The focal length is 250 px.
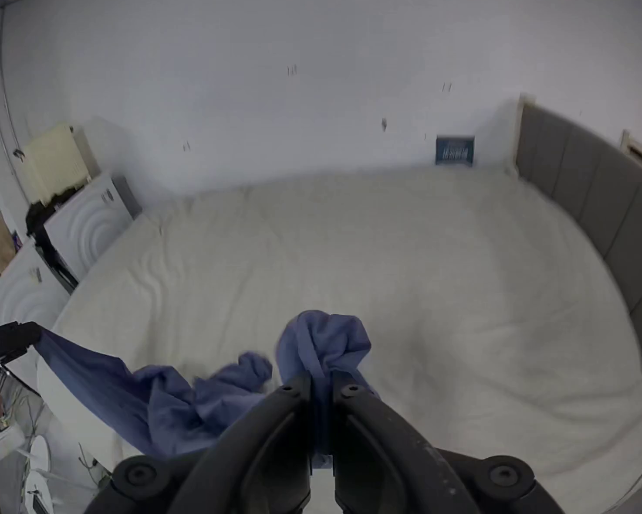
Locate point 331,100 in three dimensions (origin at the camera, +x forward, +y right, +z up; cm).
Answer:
(88.4, 4.0, 63.7)

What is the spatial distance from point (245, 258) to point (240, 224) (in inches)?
8.17

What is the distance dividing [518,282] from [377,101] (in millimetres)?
831

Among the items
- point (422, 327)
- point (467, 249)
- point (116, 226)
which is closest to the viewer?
point (422, 327)

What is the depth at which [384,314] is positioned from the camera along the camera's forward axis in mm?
453

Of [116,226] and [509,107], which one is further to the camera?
[116,226]

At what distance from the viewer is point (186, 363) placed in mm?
440

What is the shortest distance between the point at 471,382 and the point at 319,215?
0.611 meters

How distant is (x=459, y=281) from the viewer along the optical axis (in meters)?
0.464

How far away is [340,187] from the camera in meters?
0.898

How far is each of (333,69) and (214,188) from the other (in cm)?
83.8

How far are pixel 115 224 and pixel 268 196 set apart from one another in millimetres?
1086

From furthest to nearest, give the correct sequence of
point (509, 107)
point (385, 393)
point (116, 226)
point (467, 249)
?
point (116, 226) → point (509, 107) → point (467, 249) → point (385, 393)

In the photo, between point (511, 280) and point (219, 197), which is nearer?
point (511, 280)

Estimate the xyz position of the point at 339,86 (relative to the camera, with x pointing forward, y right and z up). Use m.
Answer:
(0.840, 0.071, 0.679)

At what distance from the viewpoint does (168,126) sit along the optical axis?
1025mm

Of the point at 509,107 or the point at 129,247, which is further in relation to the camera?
the point at 129,247

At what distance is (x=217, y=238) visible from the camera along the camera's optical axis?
787mm

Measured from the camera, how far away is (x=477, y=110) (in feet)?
2.540

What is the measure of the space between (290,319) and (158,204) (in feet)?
4.261

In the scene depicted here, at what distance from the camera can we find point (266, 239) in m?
0.719

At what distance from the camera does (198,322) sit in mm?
519

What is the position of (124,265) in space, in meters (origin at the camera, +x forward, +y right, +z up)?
(0.796, -0.792, -0.027)
